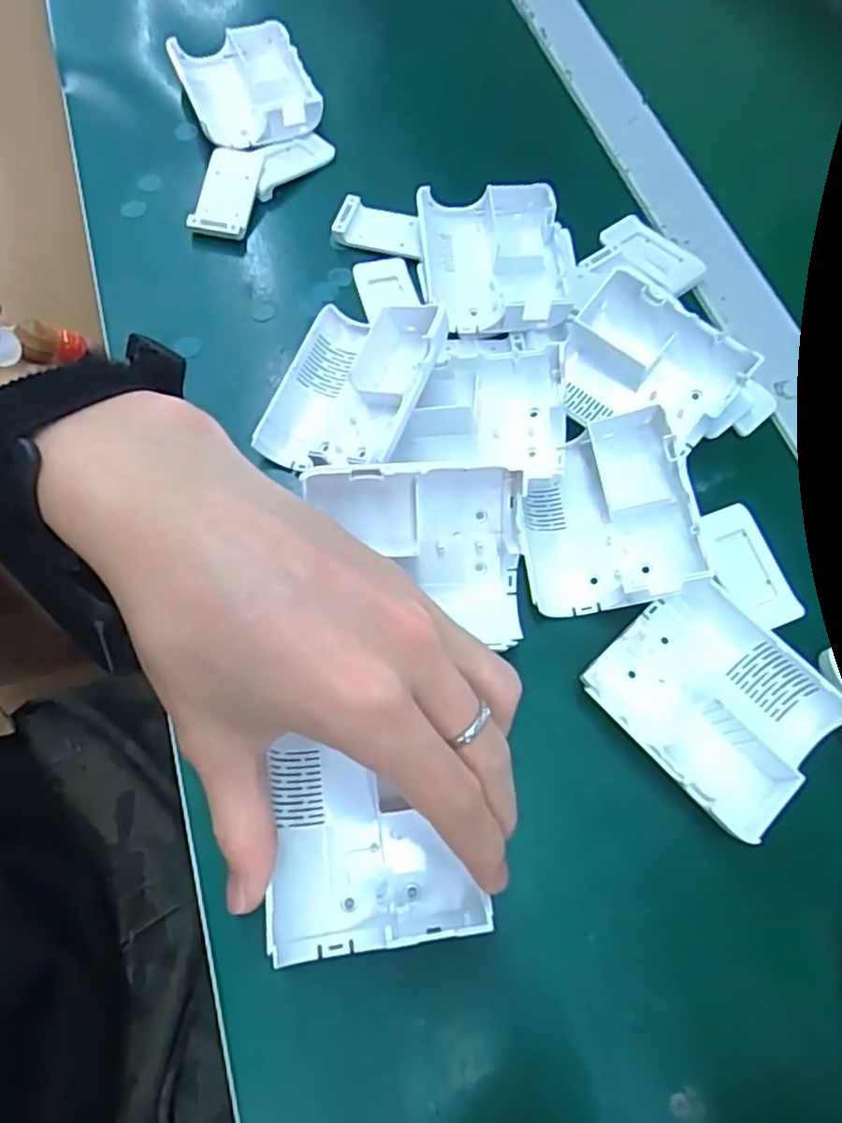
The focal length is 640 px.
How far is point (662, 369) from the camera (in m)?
0.280
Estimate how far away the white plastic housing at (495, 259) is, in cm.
32.4
